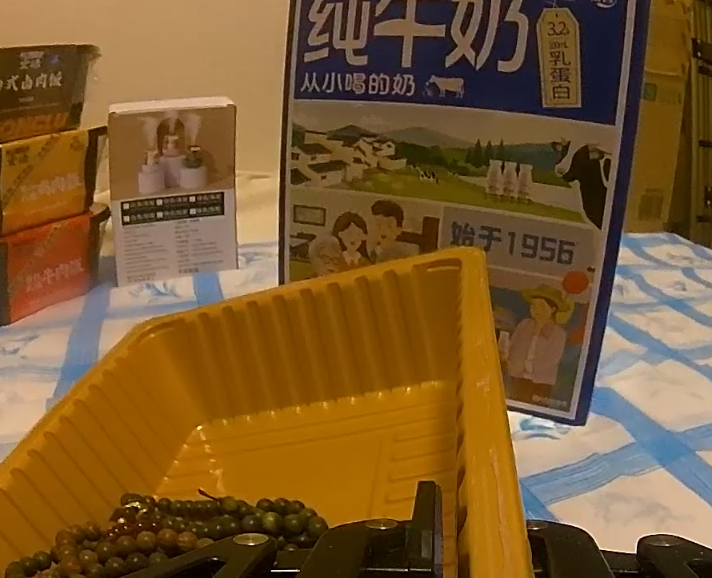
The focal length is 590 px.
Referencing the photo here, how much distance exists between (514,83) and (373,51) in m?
0.09

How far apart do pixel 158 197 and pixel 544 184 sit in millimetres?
401

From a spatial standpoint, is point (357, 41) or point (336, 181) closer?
point (357, 41)

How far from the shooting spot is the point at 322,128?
14.93 inches

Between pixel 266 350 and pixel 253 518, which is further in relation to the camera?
pixel 266 350

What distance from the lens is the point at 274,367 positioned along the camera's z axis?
30.7 centimetres

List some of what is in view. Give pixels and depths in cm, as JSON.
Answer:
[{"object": "milk carton", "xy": [454, 121], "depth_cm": 33.9}]

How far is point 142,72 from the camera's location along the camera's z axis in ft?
3.54

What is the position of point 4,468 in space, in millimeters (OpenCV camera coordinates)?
(-140, 64, 196)

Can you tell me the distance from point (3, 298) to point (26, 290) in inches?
1.06

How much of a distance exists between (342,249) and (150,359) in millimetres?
148

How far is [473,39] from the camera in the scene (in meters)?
0.32

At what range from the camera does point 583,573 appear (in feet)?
0.24

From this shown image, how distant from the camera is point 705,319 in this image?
53.1 centimetres

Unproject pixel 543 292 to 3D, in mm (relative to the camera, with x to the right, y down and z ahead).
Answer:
(109, 1, 340)

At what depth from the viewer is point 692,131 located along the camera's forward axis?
1.25 m

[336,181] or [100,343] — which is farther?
[100,343]

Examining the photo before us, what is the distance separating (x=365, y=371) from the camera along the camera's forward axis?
0.30m
